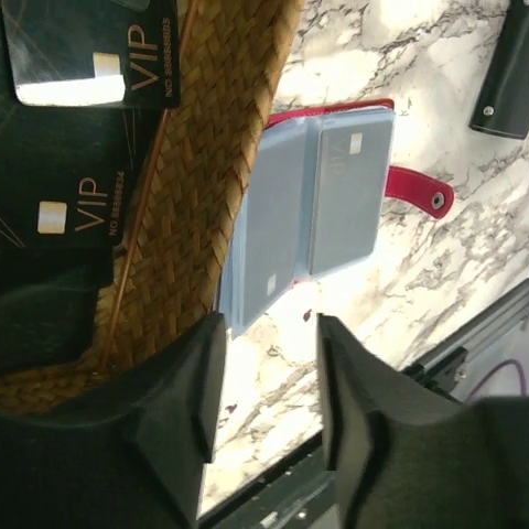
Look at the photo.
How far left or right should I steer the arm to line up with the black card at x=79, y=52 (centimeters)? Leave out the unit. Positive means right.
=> -5.9
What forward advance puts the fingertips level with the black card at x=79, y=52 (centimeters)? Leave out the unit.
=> 5.6
